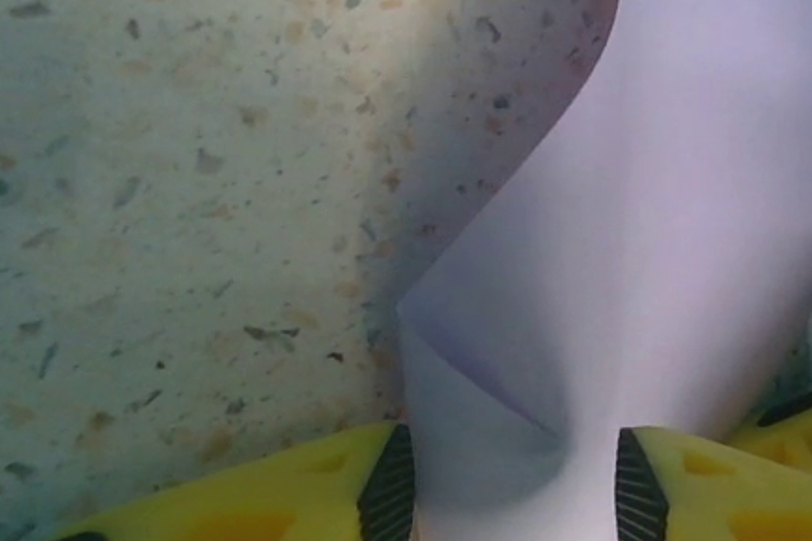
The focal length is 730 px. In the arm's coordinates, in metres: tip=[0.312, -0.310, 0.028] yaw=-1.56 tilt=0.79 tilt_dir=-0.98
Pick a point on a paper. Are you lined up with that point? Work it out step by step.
Paper: at (635, 284)
Going straight down, the gripper lands at: (446, 425)
Gap right in the image ≈ 0.037 m
Gap up in the image ≈ 0.016 m
Image right, in the arm's axes = (cos(yaw), sin(yaw)) = (cos(-1.56), sin(-1.56)) = (0.011, -1.000)
Image up, in the arm's axes = (-sin(yaw), cos(yaw)) = (1.000, 0.011)
Move = gap right · image right + gap up · image up = 0.037 · (0.011, -1.000) + 0.016 · (1.000, 0.011) = (0.016, -0.037) m
Goal = tip + move = (0.312, -0.310) + (0.016, -0.037) = (0.328, -0.347) m
Distance to move = √(0.016² + (-0.037)²) = 0.040 m
Lined up (within 0.02 m)? 0.040 ≥ 0.02, so no
